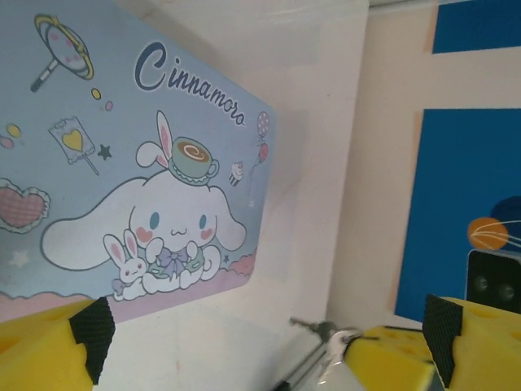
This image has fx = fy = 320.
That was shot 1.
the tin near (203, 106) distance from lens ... 0.168 meters
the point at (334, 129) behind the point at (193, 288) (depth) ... 0.384 meters
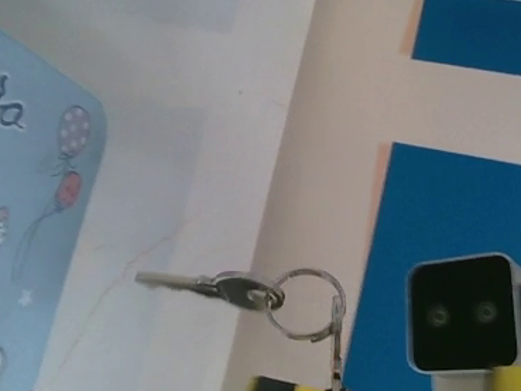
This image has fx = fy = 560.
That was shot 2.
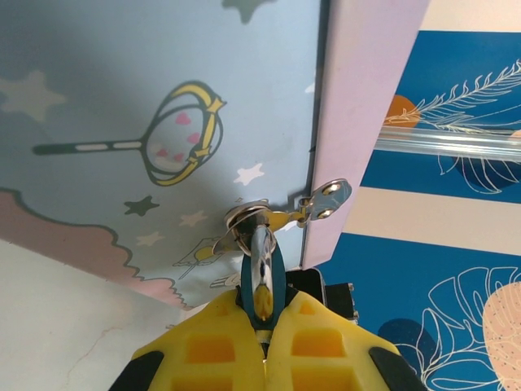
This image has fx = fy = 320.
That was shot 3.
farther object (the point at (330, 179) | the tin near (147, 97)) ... The point at (330, 179)
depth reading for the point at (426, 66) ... 0.552 meters
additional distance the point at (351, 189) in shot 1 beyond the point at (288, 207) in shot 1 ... 0.243 meters
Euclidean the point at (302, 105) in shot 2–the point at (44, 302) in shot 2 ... 0.557 meters
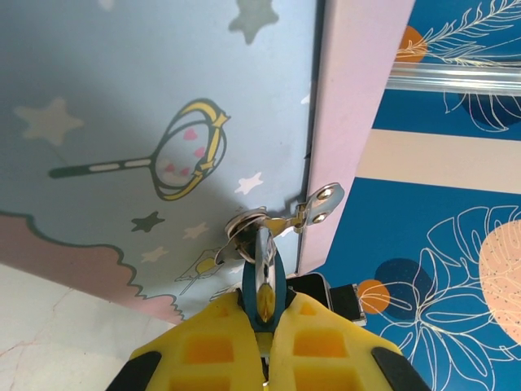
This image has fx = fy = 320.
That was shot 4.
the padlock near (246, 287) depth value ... 0.083 meters
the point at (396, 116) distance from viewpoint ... 0.678 meters
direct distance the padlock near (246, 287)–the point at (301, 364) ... 0.028 meters
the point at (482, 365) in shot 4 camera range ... 0.548 meters
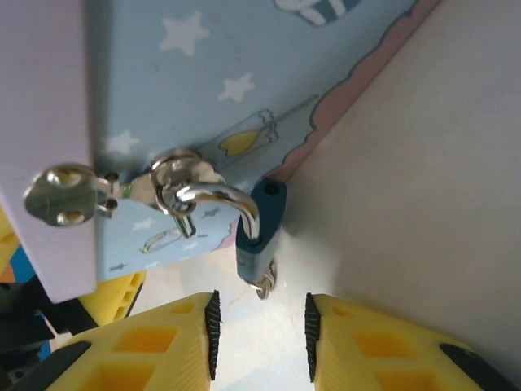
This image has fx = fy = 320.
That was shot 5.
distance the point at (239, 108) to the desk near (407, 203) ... 0.043 meters
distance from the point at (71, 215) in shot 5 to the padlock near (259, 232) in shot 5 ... 0.046 meters
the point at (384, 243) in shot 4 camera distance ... 0.616 meters
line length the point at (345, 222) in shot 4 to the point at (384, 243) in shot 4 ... 0.083 meters
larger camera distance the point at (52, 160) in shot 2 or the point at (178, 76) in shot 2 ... The point at (178, 76) in shot 2
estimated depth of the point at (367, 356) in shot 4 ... 0.060 meters
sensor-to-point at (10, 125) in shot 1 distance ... 0.096 meters
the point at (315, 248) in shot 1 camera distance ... 0.559 meters
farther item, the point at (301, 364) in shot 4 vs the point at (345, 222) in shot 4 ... The point at (345, 222) in shot 4
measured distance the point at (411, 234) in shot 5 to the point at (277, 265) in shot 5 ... 0.059 meters
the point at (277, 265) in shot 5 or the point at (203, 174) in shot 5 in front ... The point at (203, 174) in shot 5
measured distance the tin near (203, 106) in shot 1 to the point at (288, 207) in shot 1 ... 0.294 meters
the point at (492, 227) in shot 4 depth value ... 0.602 meters
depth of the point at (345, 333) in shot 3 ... 0.069 meters
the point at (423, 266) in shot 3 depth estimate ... 0.631 meters
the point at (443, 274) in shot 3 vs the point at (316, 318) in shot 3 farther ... The point at (443, 274) in shot 3
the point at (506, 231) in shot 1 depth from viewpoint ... 0.559 meters
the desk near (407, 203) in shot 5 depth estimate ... 0.073 meters
